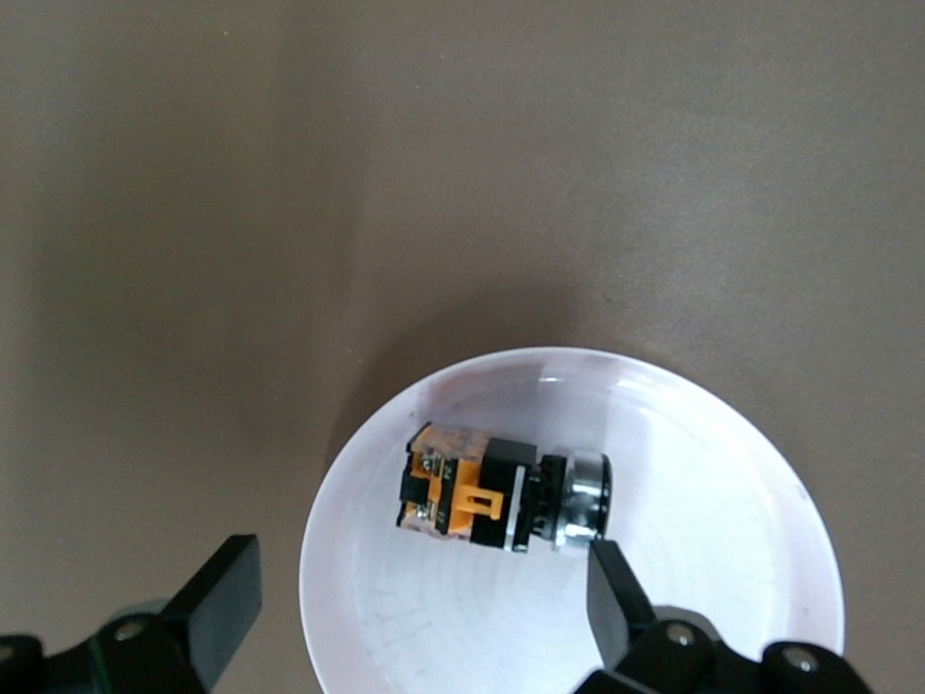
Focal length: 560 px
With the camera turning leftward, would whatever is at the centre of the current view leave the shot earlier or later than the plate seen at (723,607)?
later
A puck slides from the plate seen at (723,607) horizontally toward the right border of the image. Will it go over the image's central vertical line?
no
